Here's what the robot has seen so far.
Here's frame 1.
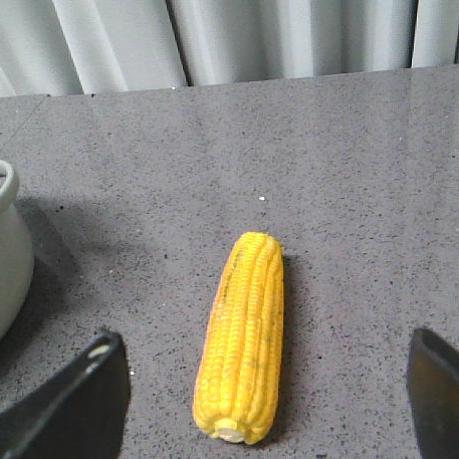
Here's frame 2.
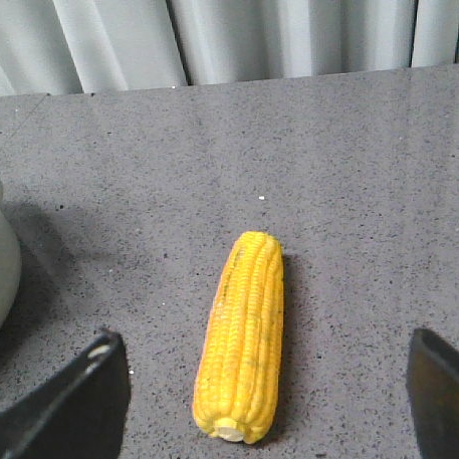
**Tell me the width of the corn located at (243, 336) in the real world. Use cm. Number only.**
4.9

